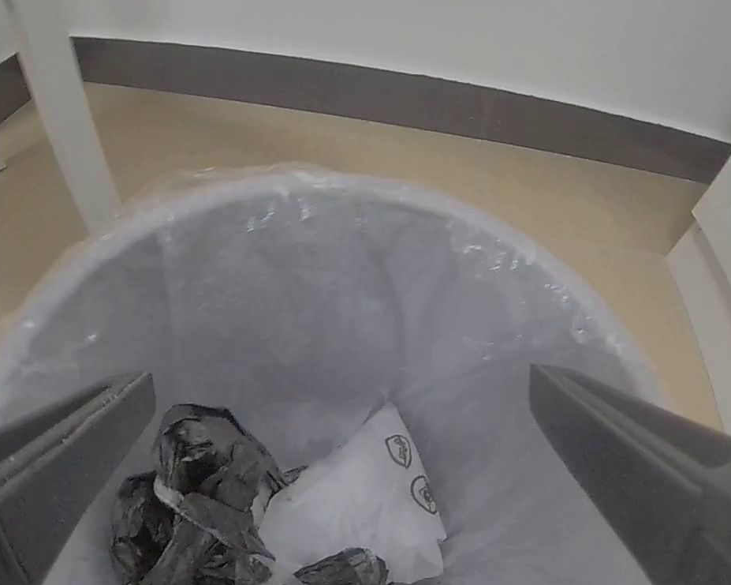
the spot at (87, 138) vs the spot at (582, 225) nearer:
the spot at (87, 138)
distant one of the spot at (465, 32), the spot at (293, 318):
the spot at (465, 32)
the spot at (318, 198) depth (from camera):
16.9 centimetres
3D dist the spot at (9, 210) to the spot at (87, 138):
35.0 centimetres
